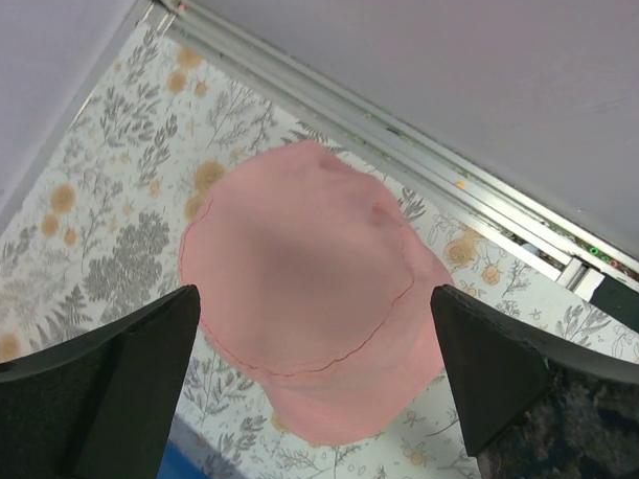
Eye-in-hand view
Please estimate how far pixel <296, 469> lies from pixel <170, 415>. In cm, please.
roughly 37.0 centimeters
Which object lies further away from the lens, pixel <190, 280> or pixel <500, 147>?
Looks like pixel <500, 147>.
Is it pixel <170, 415> or pixel <258, 452> that's closer to the camera?
It's pixel <170, 415>.
If you measured straight from pixel <500, 147> to pixel <258, 452> with a ruler, what would you get in cm?
Looks like 40.8 centimeters.
From this vantage point, how far off is pixel <296, 469> in cm?
It's 43.6 centimeters away.
Along the viewing direction, how far away is pixel <414, 312> in cm?
Its depth is about 24.7 centimeters.
Camera distance of pixel <196, 375> in cm?
Roughly 47.5 centimeters.
